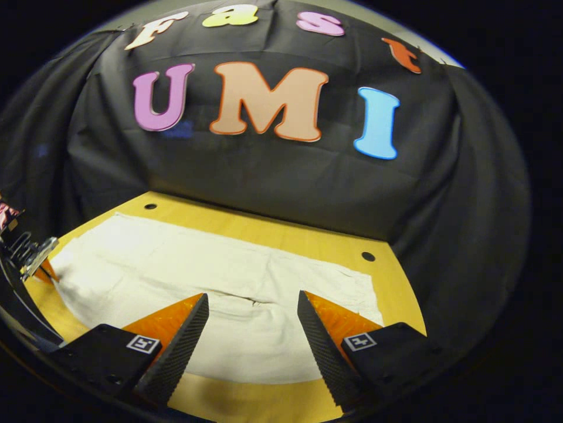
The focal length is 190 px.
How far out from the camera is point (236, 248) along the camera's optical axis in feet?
1.622

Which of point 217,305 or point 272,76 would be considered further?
point 272,76

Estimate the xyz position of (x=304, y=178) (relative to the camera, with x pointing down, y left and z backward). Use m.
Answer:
(-0.121, -0.078, -0.613)

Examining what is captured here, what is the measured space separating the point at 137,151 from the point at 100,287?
0.577 metres

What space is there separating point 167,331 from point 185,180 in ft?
2.138

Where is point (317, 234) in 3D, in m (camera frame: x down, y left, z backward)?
(0.089, -0.129, -0.655)

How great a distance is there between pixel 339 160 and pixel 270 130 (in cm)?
24.8

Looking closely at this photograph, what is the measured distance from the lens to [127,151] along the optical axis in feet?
1.740

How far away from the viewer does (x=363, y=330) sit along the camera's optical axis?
0.280 feet

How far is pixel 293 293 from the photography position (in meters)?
0.379

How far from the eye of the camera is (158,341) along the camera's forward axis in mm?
57

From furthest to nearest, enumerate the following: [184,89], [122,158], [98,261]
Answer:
[122,158], [184,89], [98,261]

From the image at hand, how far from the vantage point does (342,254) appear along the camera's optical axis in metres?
0.554

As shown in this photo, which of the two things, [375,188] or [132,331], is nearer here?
[132,331]

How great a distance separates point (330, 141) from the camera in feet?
1.849

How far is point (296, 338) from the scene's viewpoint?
26.6 cm

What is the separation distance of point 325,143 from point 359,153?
0.406ft

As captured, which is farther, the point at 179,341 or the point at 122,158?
the point at 122,158

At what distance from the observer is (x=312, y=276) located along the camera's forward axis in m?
0.442

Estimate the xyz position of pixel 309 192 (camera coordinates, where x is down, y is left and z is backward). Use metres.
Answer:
(-0.073, -0.095, -0.632)

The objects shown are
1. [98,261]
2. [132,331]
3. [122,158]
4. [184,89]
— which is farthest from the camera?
[122,158]

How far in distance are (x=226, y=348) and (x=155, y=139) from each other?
734 millimetres

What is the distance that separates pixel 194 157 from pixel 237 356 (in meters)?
0.646
